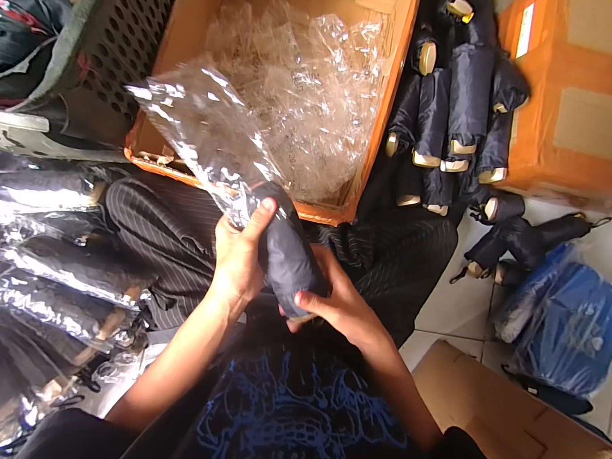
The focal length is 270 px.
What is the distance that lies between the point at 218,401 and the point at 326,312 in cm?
13.7

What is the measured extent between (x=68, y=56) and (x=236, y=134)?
0.585ft

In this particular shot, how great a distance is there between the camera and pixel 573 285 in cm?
54.2

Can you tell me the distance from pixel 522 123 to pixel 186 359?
0.664 m

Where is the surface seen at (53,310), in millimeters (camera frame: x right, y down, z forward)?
(-377, 122, 398)

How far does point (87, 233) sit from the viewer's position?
420mm

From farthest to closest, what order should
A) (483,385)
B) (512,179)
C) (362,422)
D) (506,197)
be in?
(506,197) → (512,179) → (483,385) → (362,422)

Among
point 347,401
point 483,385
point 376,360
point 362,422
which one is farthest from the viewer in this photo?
point 483,385

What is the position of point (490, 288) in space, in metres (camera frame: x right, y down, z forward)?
(0.465, 0.148, 0.673)

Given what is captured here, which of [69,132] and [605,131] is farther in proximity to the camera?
[605,131]

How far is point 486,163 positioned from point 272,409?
22.08 inches

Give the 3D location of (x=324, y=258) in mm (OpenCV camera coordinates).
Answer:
(24, 38, 349)

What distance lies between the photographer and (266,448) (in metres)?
0.230

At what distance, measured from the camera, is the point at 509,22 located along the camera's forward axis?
562 mm

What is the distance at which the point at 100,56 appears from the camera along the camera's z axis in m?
0.321

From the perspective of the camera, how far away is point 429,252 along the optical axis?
1.702ft

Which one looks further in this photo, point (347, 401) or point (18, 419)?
point (18, 419)

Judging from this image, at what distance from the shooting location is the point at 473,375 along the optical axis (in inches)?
20.26

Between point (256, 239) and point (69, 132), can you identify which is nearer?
point (256, 239)

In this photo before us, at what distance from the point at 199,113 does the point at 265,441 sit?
0.328 m

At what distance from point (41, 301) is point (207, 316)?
0.301 meters

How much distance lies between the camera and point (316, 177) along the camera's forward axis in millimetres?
585

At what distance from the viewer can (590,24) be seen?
1.721 feet
